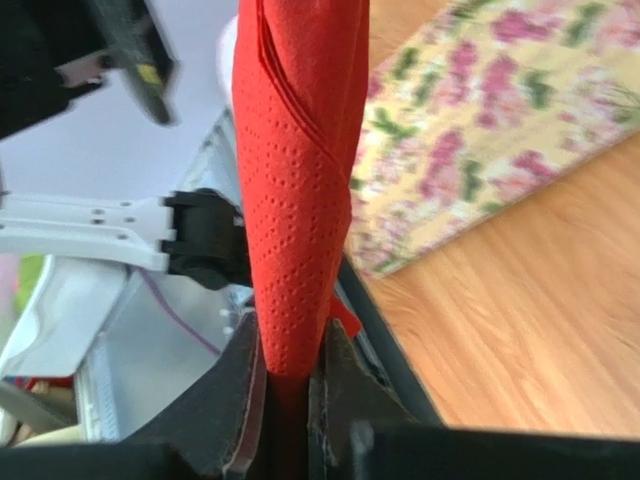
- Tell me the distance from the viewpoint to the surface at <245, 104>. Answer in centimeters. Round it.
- Around 10cm.
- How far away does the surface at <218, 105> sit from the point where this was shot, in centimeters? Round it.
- Around 89cm.
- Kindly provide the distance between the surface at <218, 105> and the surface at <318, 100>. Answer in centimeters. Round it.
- Around 83cm.
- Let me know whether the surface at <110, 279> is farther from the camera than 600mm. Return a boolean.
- True
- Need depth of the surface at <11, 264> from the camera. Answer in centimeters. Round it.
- Around 117cm.
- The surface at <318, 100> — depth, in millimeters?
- Around 92mm.
